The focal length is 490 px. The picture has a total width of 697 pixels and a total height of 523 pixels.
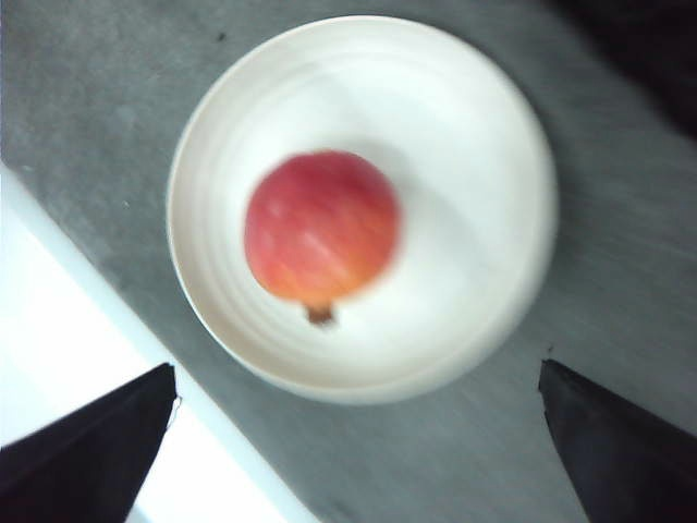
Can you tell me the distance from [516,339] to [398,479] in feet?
0.35

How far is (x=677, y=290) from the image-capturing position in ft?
0.85

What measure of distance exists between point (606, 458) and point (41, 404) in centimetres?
33.6

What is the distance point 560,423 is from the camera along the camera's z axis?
10.4 centimetres

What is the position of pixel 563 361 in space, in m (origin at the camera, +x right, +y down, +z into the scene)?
(0.113, 0.055, 0.272)

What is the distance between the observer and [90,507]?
8.2 cm

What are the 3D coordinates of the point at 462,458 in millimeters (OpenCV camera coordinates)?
(60, 113, 282)

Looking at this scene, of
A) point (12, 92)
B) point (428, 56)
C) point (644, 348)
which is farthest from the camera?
point (12, 92)

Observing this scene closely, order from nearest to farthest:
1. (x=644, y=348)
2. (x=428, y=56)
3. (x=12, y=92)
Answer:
(x=428, y=56), (x=644, y=348), (x=12, y=92)

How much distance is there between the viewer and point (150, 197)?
0.958 ft

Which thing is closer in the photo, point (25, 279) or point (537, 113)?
point (537, 113)

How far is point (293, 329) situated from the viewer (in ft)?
0.92

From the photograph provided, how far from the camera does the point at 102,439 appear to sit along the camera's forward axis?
0.09m

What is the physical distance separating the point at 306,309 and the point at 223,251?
57mm

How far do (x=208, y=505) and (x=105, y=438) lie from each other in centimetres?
24.7

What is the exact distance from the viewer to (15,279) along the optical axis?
310 mm

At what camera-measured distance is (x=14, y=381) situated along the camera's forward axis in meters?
0.31

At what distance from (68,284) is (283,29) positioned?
0.20 meters

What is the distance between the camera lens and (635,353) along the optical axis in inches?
10.48

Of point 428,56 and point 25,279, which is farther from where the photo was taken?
point 25,279

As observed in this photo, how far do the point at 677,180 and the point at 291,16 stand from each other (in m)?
0.22

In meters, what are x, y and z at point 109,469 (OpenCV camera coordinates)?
(-0.044, 0.037, 0.087)

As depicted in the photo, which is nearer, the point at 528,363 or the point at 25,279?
the point at 528,363
